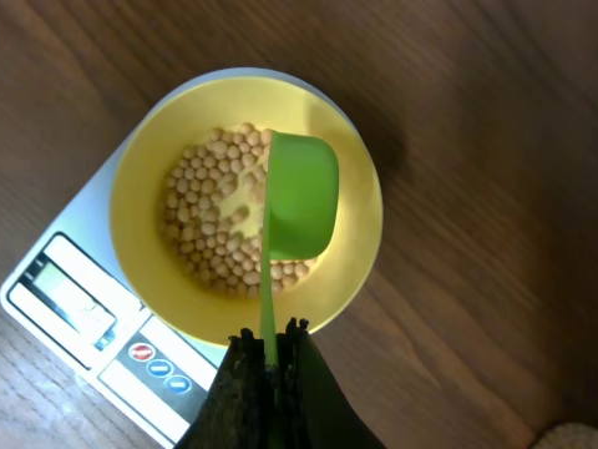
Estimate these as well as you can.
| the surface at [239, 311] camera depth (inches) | 8.0 |
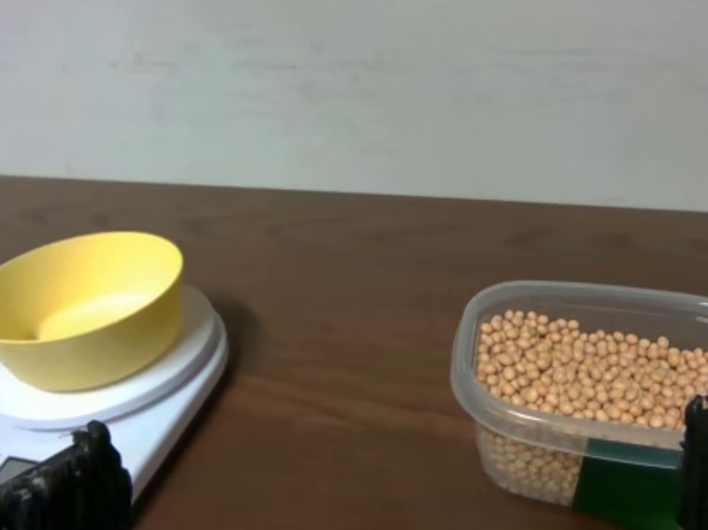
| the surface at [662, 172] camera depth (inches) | 20.9 |
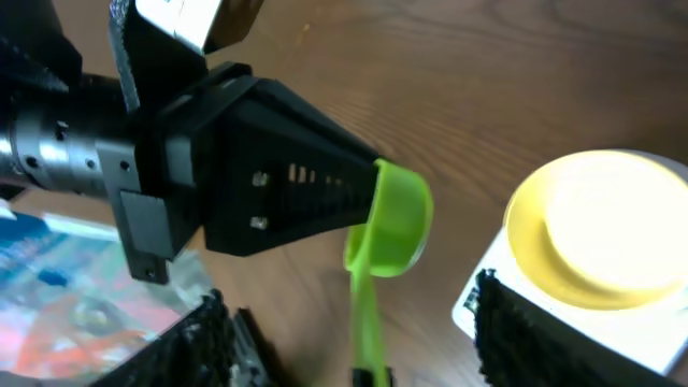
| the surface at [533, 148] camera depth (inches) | 15.0 |
